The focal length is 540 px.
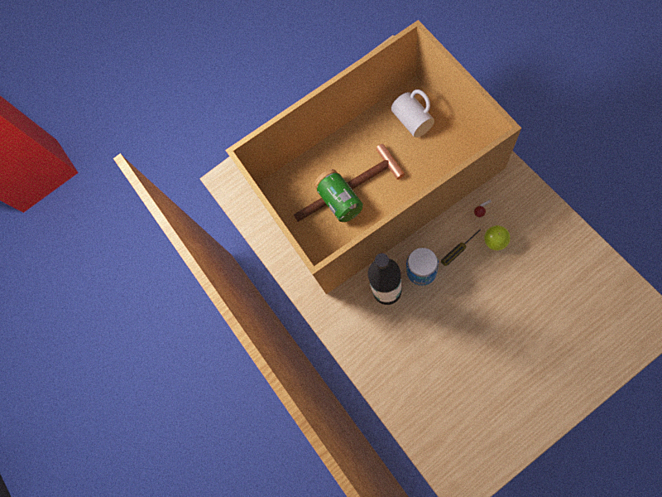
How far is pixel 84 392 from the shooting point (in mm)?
2091

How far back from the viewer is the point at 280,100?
235.2 cm

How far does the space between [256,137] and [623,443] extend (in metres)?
1.53

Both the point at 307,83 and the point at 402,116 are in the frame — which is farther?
the point at 307,83

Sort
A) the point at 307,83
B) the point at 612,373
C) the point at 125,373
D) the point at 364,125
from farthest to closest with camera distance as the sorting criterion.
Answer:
the point at 307,83
the point at 125,373
the point at 364,125
the point at 612,373

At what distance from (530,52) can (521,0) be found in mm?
265

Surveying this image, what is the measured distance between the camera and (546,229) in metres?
1.42

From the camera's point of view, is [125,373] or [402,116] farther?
[125,373]

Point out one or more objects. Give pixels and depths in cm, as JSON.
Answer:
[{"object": "screwdriver", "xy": [455, 252], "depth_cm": 141.6}, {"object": "bottle", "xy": [385, 279], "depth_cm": 121.7}, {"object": "jar", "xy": [422, 266], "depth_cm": 133.9}]

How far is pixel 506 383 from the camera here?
1325 millimetres

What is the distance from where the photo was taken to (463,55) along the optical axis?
90.32 inches

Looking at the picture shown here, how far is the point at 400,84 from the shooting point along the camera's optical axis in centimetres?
158.8

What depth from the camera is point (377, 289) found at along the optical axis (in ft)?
4.14

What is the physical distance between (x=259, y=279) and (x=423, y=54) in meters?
1.06

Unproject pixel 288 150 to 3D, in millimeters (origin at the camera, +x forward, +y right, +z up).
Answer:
(1520, -119, 275)

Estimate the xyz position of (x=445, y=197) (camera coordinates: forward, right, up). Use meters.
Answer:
(1.373, 0.290, 0.129)

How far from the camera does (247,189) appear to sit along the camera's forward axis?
5.166 feet

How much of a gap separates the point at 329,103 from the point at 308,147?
0.16m
